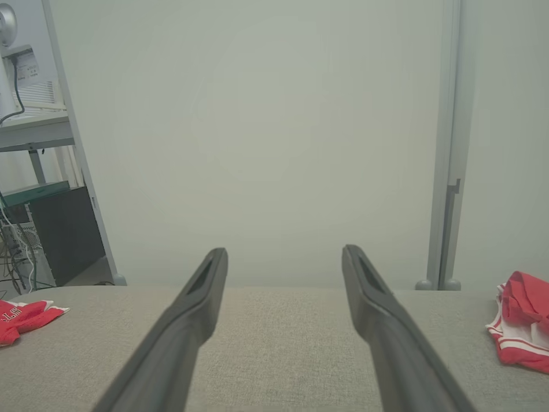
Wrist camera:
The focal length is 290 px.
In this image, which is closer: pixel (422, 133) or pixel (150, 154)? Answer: pixel (422, 133)
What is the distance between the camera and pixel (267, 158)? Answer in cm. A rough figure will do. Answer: roughly 74 cm
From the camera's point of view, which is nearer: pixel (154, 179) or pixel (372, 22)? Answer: pixel (372, 22)
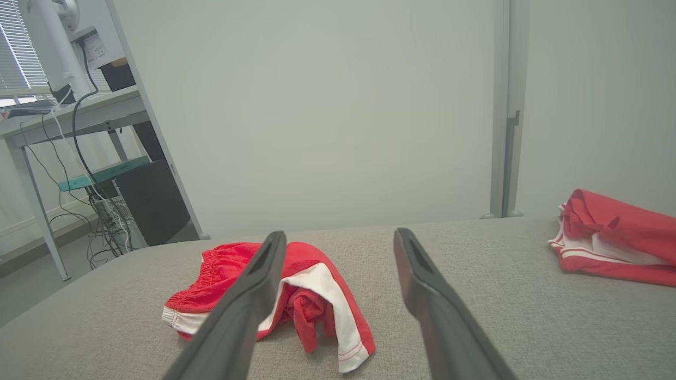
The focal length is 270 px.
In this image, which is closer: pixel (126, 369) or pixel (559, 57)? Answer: pixel (126, 369)
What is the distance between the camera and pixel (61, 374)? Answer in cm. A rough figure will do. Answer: roughly 26 cm
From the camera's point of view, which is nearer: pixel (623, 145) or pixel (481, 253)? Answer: pixel (481, 253)
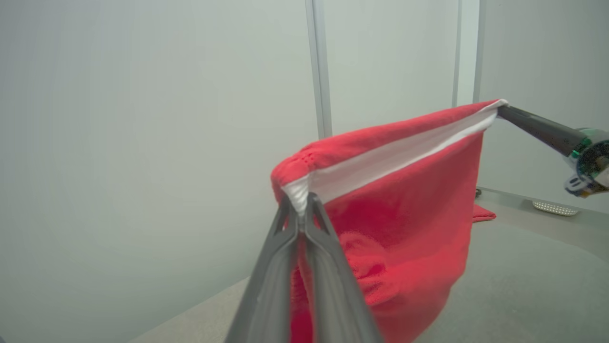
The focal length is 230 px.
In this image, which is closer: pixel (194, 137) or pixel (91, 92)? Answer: pixel (91, 92)
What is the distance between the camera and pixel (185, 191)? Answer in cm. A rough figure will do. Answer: roughly 47 cm
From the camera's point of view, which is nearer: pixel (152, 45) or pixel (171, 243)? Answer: pixel (152, 45)
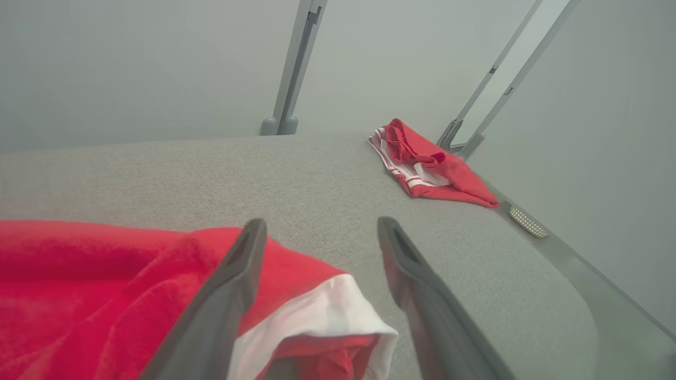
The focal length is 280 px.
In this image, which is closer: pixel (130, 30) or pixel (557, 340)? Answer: pixel (557, 340)
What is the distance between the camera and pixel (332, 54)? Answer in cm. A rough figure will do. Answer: roughly 71 cm
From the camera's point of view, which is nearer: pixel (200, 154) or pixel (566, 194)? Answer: pixel (200, 154)
